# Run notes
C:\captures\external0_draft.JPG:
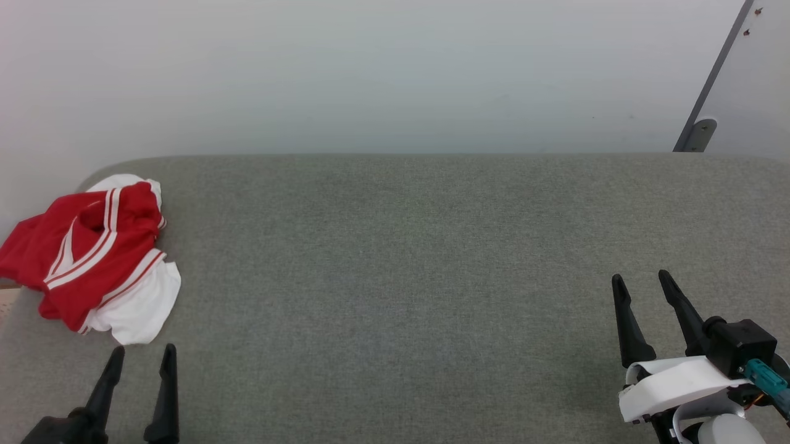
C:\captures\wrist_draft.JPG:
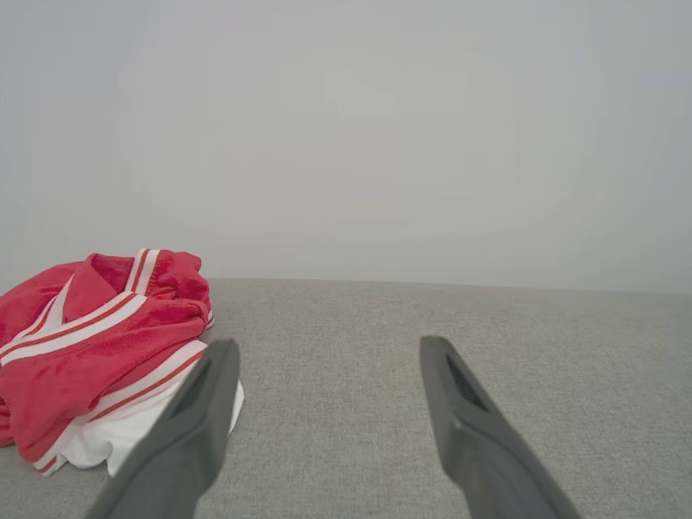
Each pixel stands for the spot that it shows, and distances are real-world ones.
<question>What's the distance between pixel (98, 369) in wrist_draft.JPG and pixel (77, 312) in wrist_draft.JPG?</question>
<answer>Estimated: 4.4 cm.</answer>
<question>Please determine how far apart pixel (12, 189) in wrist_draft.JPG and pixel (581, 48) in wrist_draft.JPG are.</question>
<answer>Approximately 70.2 cm.</answer>
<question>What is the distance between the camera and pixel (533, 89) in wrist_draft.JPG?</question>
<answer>55.4 cm.</answer>
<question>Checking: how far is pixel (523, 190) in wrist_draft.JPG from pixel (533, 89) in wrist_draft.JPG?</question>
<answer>My estimate is 12.6 cm.</answer>
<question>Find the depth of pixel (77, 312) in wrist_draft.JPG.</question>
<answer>I'd say 28.3 cm.</answer>
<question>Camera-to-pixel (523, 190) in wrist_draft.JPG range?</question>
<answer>About 60.8 cm.</answer>
